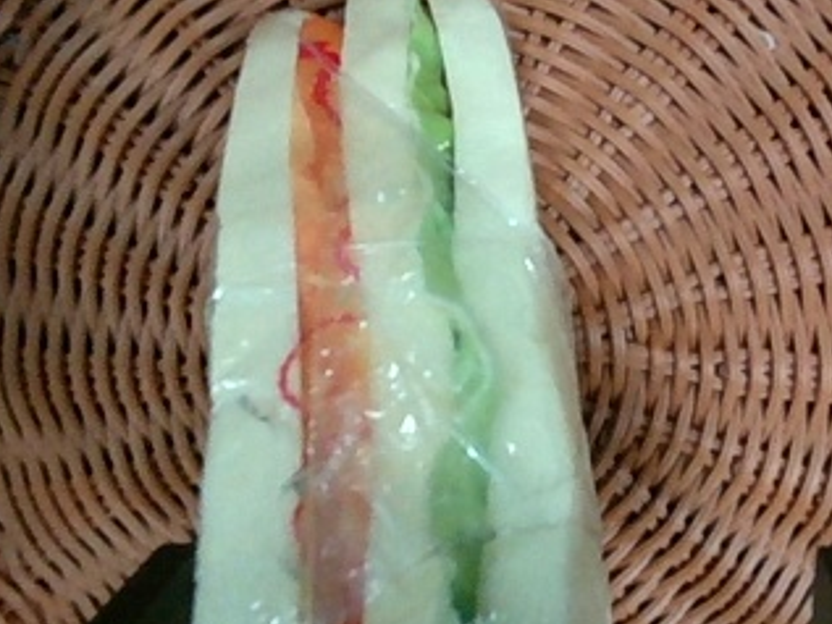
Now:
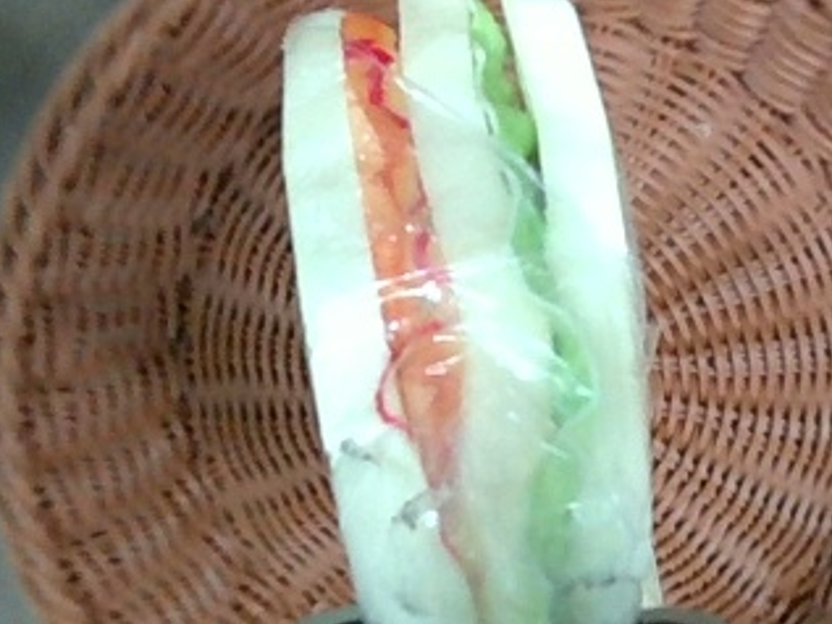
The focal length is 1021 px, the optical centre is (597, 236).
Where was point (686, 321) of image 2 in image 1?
[696, 305]
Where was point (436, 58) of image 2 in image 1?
moved
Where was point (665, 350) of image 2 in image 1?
[658, 342]
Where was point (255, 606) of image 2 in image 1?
out of view
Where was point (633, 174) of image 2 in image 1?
[657, 83]
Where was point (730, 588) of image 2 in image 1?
out of view
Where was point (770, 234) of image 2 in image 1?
out of view
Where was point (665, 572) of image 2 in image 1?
out of view
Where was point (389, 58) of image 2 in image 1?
moved
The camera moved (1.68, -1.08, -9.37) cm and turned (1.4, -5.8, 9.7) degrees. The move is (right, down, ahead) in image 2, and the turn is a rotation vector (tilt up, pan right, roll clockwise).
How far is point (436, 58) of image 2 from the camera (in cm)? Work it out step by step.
Same point in image 1: it moved, so can't triangulate
Depth by eye ≈ 13.8 cm
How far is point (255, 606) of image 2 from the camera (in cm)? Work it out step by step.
Same point in image 1: out of view, so can't triangulate
Depth by eye ≈ 31.6 cm
